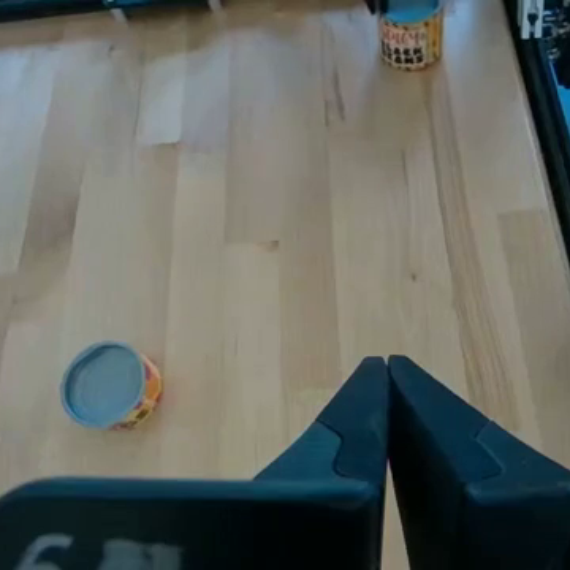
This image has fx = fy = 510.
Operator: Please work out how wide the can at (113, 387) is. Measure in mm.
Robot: 71 mm
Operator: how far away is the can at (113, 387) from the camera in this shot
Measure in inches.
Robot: 14.9 in
